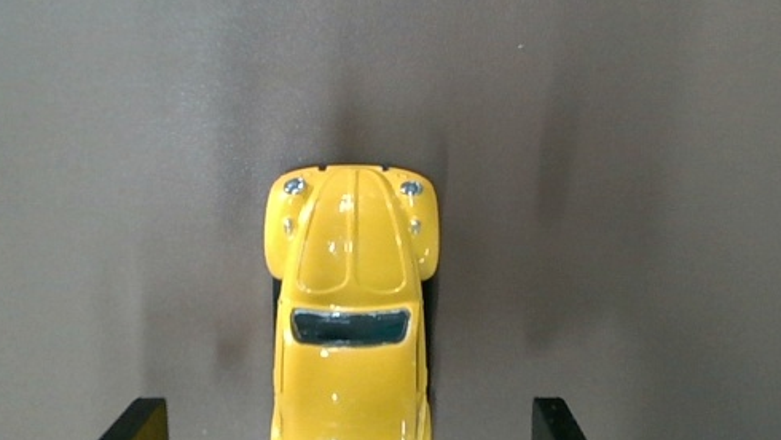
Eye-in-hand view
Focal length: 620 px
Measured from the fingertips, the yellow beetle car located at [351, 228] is 5 cm away.
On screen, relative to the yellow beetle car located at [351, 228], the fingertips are lower.
